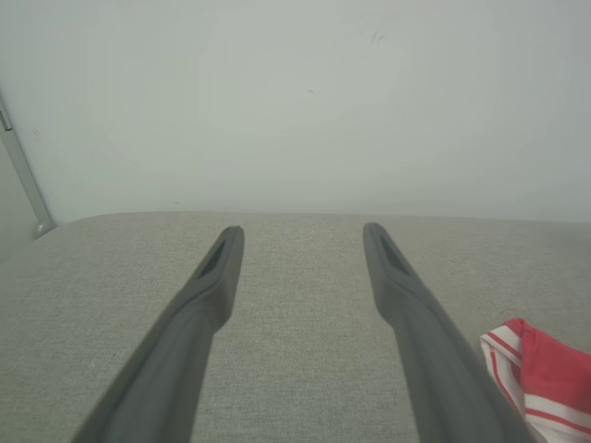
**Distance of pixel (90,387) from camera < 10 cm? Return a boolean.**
False

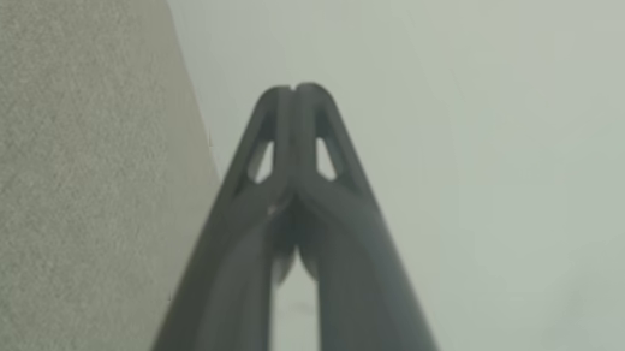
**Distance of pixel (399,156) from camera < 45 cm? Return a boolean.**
False

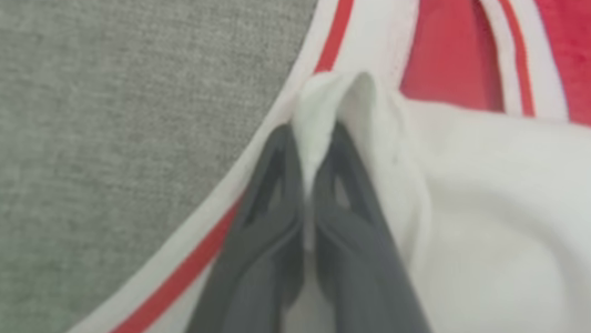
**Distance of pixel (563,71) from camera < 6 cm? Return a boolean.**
False

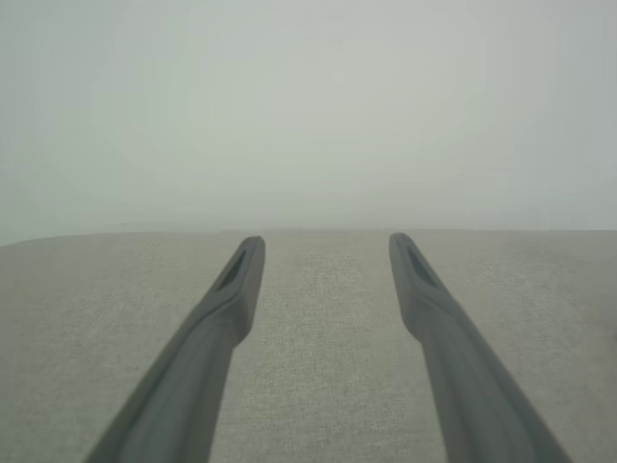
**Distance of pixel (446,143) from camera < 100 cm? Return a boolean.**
True

